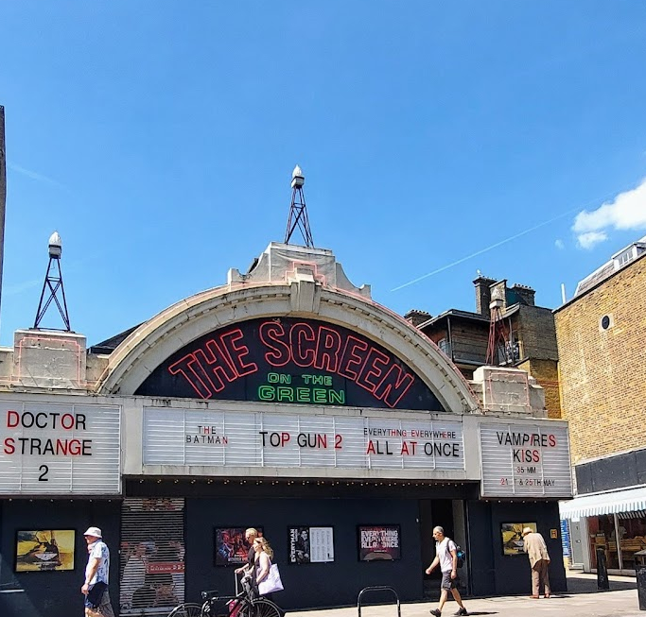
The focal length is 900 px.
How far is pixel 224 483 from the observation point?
779 inches

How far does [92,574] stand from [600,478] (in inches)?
808

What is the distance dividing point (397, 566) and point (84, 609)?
726 cm

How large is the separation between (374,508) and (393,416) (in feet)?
7.35

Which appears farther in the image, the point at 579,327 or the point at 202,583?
the point at 579,327

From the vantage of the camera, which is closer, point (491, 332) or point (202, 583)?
point (202, 583)

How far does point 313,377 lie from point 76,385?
535 centimetres

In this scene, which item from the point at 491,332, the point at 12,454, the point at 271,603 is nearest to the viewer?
the point at 271,603

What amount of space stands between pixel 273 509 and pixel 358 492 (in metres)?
2.09

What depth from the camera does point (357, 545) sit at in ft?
68.6

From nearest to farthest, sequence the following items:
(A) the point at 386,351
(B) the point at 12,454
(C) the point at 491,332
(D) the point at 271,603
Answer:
(D) the point at 271,603 → (B) the point at 12,454 → (A) the point at 386,351 → (C) the point at 491,332

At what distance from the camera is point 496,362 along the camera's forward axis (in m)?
38.5

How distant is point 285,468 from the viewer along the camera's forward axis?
1976 cm

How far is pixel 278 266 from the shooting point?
2109cm

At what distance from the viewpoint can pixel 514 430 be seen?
73.4 feet

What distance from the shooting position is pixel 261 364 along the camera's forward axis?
20488 mm

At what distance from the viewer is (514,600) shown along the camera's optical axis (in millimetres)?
20432

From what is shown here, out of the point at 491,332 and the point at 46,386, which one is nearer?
the point at 46,386

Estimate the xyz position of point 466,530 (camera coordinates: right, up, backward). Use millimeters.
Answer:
(3453, -5317, -21899)

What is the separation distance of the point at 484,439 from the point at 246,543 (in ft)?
20.5

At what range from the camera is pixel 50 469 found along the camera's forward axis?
1795 cm

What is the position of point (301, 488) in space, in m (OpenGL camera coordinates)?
(-0.48, -4.06, -20.60)

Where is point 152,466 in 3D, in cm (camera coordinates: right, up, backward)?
(-346, -321, -1869)
